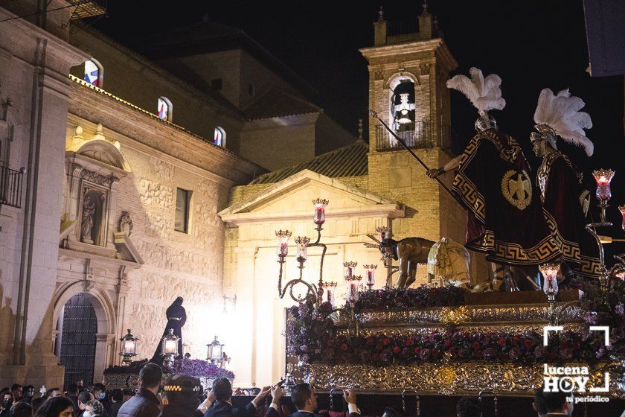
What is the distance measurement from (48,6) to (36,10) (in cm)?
39

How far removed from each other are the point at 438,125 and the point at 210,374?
36.4ft

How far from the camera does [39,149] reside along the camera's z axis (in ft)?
55.8

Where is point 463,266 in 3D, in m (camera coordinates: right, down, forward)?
(2.49, 0.95, 12.88)

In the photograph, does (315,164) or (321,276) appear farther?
(315,164)

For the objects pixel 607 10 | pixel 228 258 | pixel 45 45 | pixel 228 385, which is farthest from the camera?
pixel 228 258

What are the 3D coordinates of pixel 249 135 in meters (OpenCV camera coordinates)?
(-2.52, -2.91, 31.38)

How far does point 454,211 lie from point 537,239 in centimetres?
1486

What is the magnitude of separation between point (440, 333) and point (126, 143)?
47.3 ft

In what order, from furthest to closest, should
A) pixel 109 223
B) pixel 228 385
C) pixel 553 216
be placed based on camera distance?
1. pixel 109 223
2. pixel 553 216
3. pixel 228 385

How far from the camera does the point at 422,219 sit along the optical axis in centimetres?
2391

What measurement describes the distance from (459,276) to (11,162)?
31.8ft

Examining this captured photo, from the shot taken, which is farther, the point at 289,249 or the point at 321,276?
the point at 289,249

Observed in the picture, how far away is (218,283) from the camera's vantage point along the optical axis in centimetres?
2622

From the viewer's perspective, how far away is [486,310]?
1034 cm

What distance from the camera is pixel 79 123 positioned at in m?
20.8

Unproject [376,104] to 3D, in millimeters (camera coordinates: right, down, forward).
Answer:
(2104, -3393, 25609)

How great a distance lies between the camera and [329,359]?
10930 millimetres

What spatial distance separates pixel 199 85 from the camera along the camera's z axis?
30844mm

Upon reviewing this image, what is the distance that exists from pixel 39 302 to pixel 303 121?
16173 mm

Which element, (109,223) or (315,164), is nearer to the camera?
(109,223)

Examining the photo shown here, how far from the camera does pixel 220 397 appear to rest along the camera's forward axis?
6523mm

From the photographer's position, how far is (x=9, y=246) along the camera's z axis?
16094mm
